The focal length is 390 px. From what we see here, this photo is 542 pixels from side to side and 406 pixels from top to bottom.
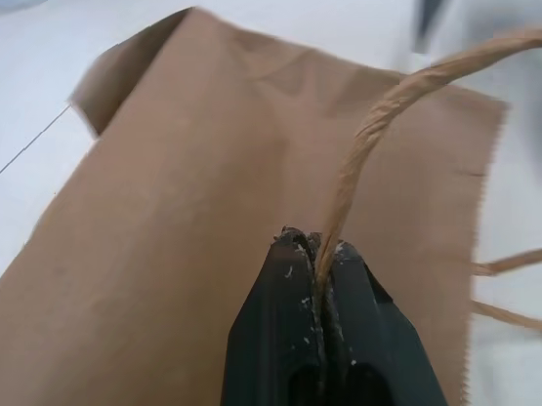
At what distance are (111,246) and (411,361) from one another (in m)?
0.081

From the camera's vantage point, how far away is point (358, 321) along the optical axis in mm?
62

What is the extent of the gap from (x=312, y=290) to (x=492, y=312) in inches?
4.40

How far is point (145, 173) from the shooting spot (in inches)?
4.74

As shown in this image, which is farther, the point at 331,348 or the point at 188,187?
the point at 188,187

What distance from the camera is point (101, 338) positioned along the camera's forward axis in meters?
0.092

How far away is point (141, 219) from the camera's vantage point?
111 mm

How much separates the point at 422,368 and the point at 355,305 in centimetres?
1.4

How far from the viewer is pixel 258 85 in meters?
0.166

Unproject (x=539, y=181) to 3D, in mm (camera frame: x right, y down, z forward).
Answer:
(130, -11, 184)

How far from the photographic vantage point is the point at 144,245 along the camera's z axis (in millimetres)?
107

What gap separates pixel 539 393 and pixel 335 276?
0.376ft

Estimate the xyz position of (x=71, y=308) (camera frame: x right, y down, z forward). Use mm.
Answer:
(-50, 27, 96)

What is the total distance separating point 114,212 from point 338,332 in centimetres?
7.8

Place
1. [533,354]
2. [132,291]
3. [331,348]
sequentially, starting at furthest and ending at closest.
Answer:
[533,354] → [132,291] → [331,348]

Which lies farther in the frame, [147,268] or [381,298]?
[147,268]

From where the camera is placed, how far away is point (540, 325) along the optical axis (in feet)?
0.470

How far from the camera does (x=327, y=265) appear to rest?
0.074 metres

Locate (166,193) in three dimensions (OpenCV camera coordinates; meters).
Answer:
(-0.032, -0.003, 0.117)

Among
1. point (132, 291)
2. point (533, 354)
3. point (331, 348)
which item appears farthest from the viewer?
point (533, 354)

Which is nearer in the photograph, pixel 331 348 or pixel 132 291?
pixel 331 348

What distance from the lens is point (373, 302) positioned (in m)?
0.066

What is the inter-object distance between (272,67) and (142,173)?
8.3 centimetres
